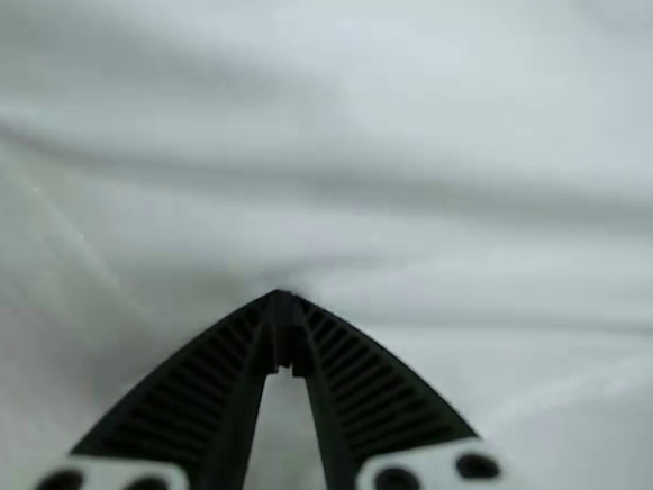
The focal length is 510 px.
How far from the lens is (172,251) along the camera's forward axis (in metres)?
0.134

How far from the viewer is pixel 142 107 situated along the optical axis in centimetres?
12.2

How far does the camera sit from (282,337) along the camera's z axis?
11.7 centimetres

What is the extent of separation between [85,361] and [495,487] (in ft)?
0.367

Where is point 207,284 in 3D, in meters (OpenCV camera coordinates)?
(-0.032, 0.011, 0.137)

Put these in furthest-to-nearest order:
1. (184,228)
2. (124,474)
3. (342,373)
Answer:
1. (184,228)
2. (342,373)
3. (124,474)

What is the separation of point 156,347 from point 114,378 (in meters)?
0.015

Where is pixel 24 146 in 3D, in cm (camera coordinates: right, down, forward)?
(-7.4, -2.4, 12.3)

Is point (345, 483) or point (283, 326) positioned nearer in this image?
point (345, 483)

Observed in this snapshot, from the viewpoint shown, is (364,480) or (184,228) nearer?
(364,480)

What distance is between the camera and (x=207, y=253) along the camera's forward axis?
0.134 metres

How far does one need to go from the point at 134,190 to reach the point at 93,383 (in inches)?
2.24

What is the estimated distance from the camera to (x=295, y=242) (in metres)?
0.137

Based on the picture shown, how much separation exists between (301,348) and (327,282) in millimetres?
33

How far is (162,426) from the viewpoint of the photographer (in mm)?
88

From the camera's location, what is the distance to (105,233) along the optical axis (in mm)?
132

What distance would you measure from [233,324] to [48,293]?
2.16 inches

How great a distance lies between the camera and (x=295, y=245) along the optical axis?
136 millimetres

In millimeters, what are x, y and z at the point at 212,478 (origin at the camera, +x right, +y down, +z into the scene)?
(-18, 36, 80)

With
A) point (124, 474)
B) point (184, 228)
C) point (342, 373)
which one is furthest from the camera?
point (184, 228)

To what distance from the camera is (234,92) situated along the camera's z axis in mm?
121

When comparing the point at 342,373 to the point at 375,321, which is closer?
the point at 342,373
